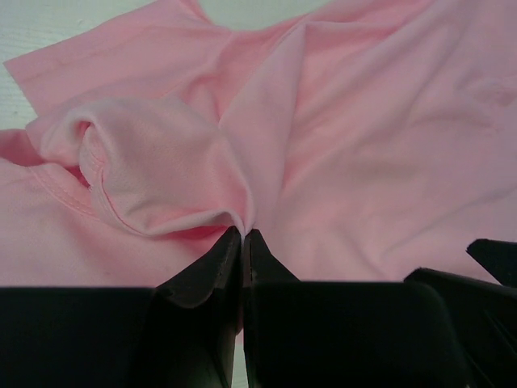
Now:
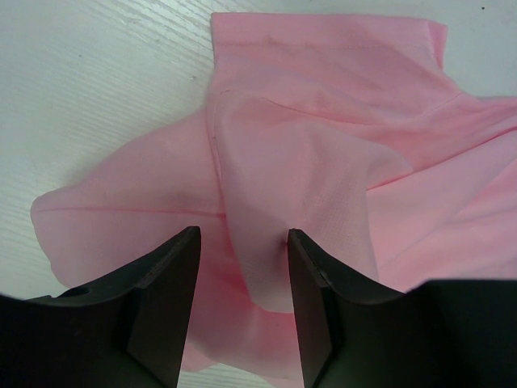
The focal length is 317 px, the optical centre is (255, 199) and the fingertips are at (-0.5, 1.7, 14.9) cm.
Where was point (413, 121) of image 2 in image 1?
[203, 68]
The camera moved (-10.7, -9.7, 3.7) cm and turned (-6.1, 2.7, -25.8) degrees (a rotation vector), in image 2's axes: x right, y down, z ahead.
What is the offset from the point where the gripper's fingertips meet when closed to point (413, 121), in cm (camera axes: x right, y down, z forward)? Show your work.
In image 1: (203, 68)
Lens distortion: small
With the camera's turn undone = (203, 68) rotated by (6.1, -2.7, 25.8) degrees = (259, 13)
Parallax in x = 259 - 413 = -154 px
Pixels from centre = 259 - 255 = 4 px
Depth = (focal length * move right - pixels from centre * move ahead) / parallax = (317 * (-10.7) - 4 * 3.7) / (-154) = (-3391.9 - 14.8) / (-154) = -3406.7 / (-154) = 22.1 cm
Right of the camera ≈ 11.2 cm
Down from the camera ≈ -5.5 cm
Offset = (right, down, depth) - fingertips = (11.2, -5.5, 22.1) - (-0.5, 1.7, 14.9) = (11.7, -7.2, 7.2) cm
Is that point where the fingertips would close? no
